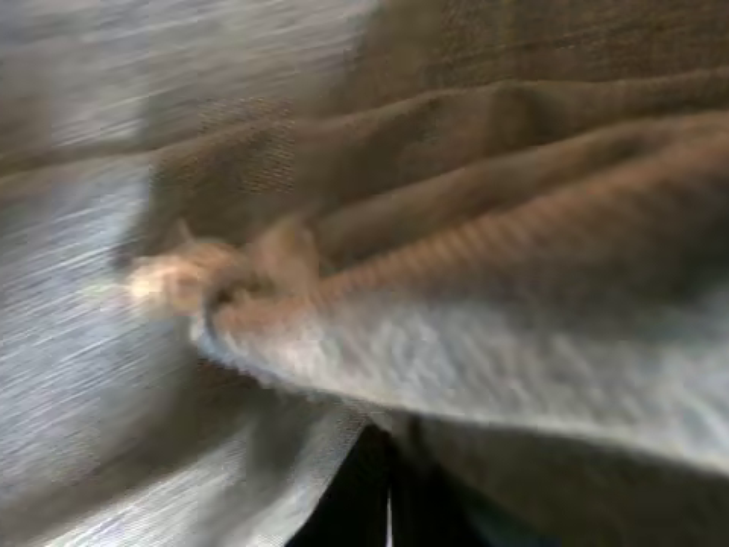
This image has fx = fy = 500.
Looking at this photo, what's the depth of pixel column 339, row 269? Answer: 9.3 centimeters.
How far is it from pixel column 73, row 448 over to pixel column 342, row 336? Answer: 4.3 centimeters.
Does pixel column 73, row 448 lie beyond 10 centimeters of the camera? Answer: No.
Looking at this photo, what's the depth of pixel column 362, row 345? Answer: 8.5 centimeters.
the depth at pixel column 342, row 336? Answer: 8.5 centimeters.
Am I right that pixel column 175, row 44 is closer to the camera than pixel column 450, row 256, or not? Answer: Yes.
How far is pixel column 246, row 266 from me, looking through this camera? Answer: 8.5 centimeters.
